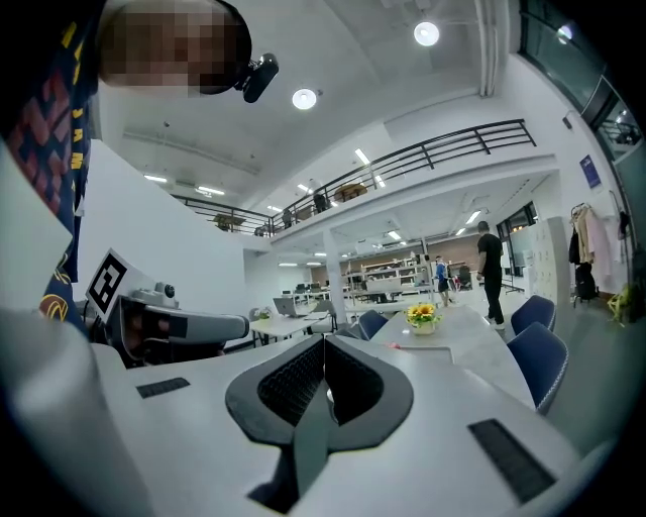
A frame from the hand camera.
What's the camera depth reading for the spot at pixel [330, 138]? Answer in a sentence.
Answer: The spot at pixel [330, 138] sits 348 centimetres from the camera.
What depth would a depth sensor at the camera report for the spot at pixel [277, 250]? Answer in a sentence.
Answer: The range from the camera to the spot at pixel [277, 250] is 490 centimetres.
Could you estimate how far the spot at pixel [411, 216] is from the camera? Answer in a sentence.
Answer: Measured from the camera, the spot at pixel [411, 216] is 363 centimetres away.
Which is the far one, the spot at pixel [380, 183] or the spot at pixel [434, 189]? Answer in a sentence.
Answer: Depth comparison of the spot at pixel [380, 183] and the spot at pixel [434, 189]: the farther is the spot at pixel [380, 183].
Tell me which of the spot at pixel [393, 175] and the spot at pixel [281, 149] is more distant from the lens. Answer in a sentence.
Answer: Comparing how far the spot at pixel [393, 175] and the spot at pixel [281, 149] are from the camera, the farther is the spot at pixel [281, 149].
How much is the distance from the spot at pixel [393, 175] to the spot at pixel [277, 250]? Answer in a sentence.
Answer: From the spot at pixel [393, 175] to the spot at pixel [277, 250] it is 396 centimetres.
